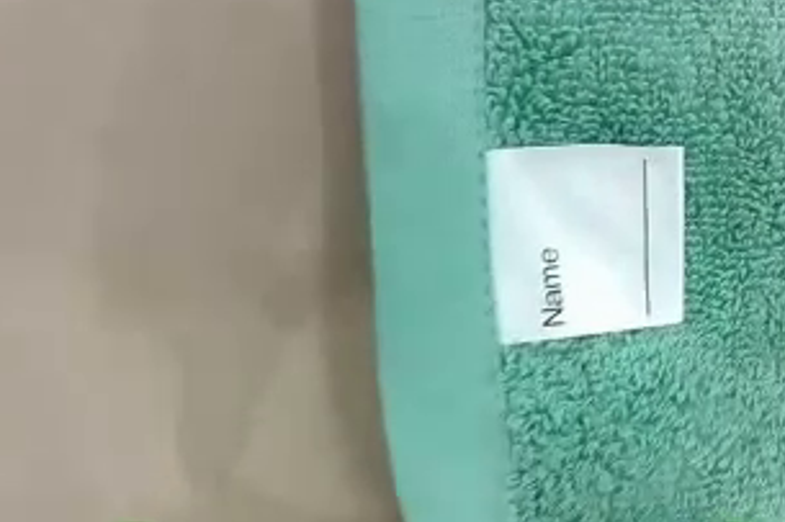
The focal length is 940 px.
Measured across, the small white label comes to 32 millimeters.
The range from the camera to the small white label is 149 millimeters.
